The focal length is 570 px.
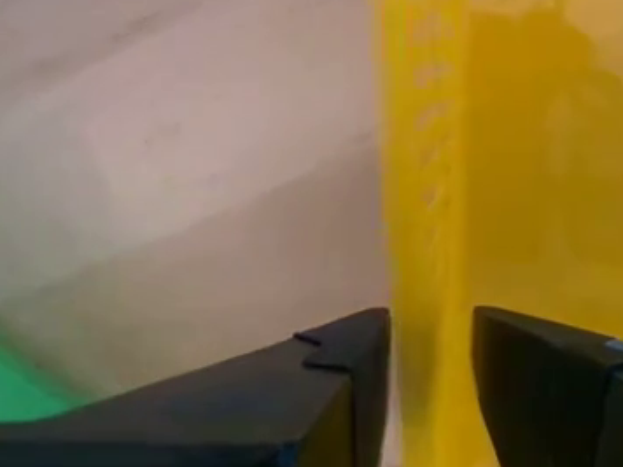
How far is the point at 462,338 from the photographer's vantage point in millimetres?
133

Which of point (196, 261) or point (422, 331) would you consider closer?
point (422, 331)

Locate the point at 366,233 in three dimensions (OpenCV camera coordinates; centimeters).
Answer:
(1.3, 0.0, 13.3)

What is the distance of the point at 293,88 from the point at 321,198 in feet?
0.084

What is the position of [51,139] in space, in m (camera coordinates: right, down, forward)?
(-0.062, -0.023, 0.143)

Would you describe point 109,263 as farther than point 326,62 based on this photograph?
Yes

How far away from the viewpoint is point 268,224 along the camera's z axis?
0.453ft

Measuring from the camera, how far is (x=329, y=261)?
0.451 feet

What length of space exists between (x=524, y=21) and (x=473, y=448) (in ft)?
0.334

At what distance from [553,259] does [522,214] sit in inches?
0.52

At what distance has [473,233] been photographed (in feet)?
0.410

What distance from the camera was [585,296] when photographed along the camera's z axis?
0.124m

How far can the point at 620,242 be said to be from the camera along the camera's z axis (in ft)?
0.393

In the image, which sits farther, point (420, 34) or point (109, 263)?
point (109, 263)

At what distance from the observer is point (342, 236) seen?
0.443ft

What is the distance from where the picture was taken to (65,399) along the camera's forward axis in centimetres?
16.3

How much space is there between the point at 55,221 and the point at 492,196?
10.8cm

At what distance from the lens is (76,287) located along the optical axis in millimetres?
155

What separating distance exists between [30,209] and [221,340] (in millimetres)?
58

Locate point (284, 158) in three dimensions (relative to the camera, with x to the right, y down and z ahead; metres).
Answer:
(-0.006, -0.017, 0.132)
